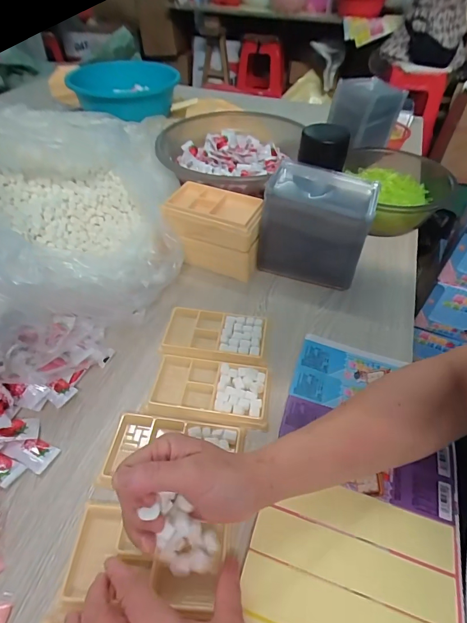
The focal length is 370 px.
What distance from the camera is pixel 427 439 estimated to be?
327 mm

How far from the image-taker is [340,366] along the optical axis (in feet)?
1.481

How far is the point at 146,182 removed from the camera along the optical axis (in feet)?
2.044

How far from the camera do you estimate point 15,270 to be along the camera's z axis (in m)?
0.359

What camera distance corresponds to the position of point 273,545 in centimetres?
31.9

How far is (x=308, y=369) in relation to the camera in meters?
0.445

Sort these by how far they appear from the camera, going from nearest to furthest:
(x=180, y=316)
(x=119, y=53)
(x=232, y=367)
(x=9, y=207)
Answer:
(x=232, y=367) < (x=180, y=316) < (x=9, y=207) < (x=119, y=53)

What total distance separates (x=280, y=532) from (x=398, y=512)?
4.39 inches

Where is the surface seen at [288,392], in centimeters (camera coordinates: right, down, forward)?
(6.4, 9.3, 42.7)

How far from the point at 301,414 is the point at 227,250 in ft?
0.830

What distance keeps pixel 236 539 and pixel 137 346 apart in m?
0.254

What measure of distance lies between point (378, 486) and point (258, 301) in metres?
0.279

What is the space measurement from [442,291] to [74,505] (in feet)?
2.431

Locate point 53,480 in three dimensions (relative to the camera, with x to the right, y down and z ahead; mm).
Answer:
(-175, 164, 361)

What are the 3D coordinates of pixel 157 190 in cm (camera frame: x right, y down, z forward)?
(-12.6, -20.0, 61.4)

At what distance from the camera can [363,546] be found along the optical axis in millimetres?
320

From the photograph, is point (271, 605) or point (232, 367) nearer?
point (271, 605)

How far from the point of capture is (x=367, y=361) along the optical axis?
1.497 ft

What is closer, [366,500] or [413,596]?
[413,596]

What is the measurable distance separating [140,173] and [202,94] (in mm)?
801

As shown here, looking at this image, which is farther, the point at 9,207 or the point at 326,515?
the point at 9,207

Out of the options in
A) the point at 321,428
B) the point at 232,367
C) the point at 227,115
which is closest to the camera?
the point at 321,428

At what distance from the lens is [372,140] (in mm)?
740
